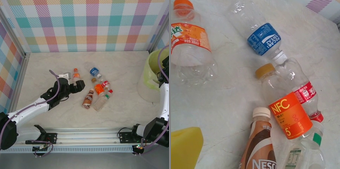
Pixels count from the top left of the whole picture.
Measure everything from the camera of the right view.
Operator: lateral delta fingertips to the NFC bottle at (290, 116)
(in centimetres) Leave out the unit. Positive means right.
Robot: +2.8
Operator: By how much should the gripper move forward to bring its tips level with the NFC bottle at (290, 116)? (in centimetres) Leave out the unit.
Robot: 14.3
